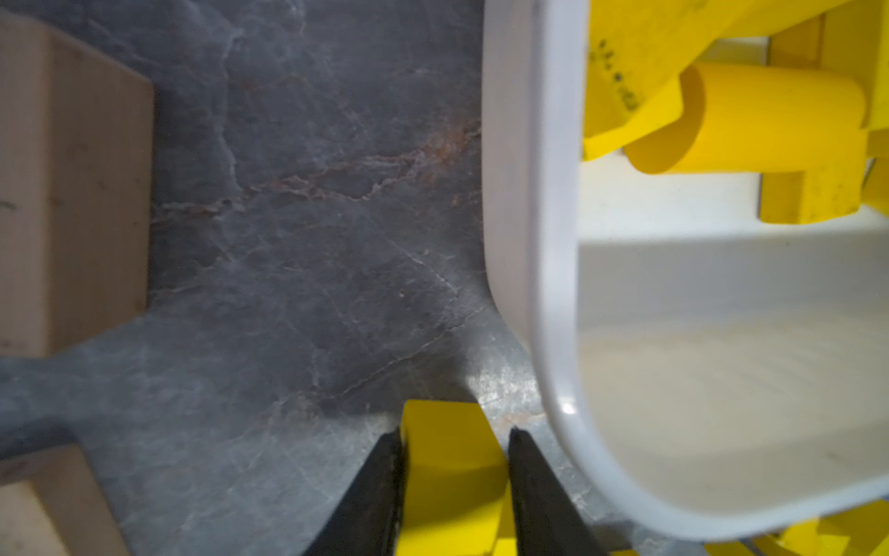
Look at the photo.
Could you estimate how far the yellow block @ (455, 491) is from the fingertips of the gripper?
approximately 1.1 centimeters
